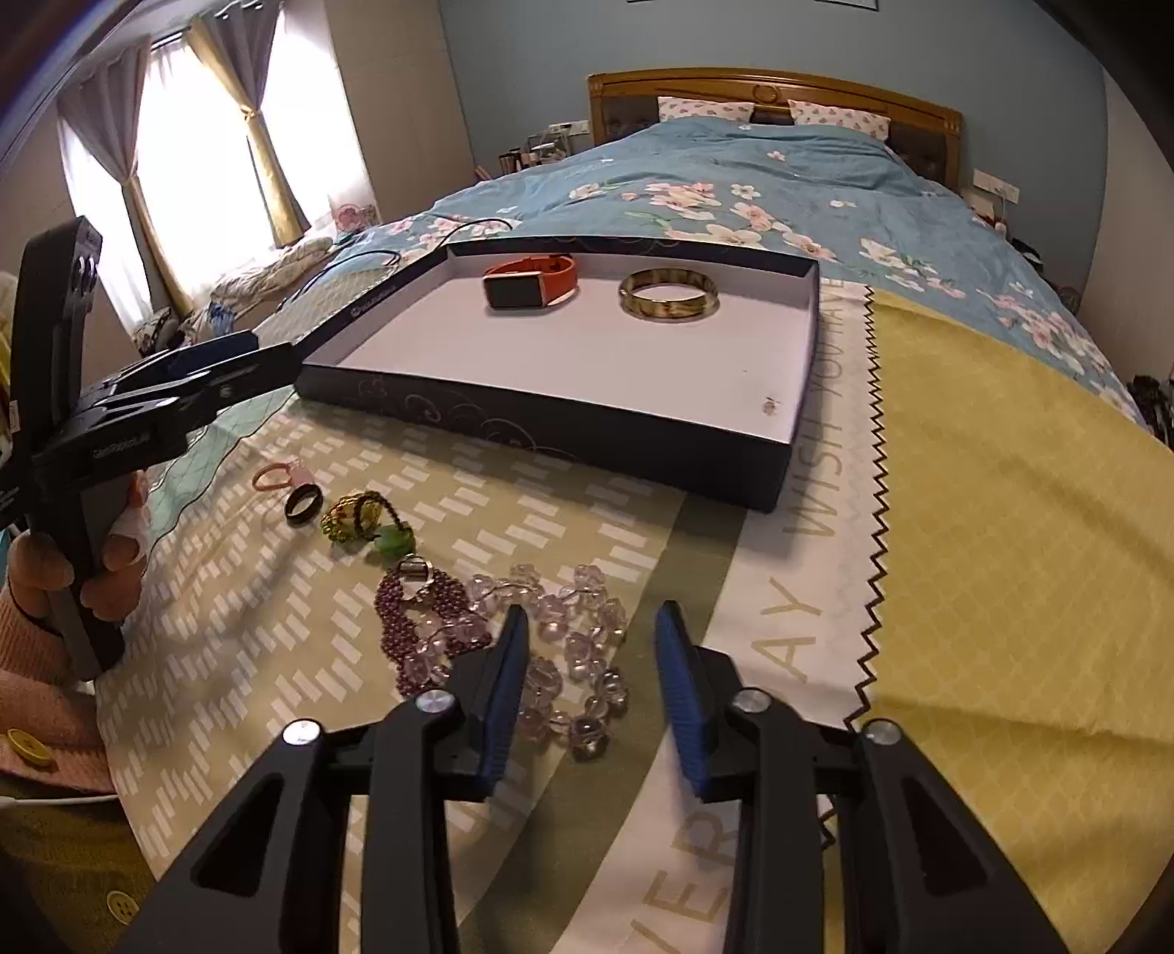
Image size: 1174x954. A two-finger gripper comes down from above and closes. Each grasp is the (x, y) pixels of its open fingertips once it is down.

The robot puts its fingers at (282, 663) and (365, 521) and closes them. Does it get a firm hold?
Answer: No

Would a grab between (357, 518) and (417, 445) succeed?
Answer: No

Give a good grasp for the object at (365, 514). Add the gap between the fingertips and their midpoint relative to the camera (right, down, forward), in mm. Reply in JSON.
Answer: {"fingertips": [[347, 571], [401, 481]], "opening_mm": 45, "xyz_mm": [-85, 6, 165]}

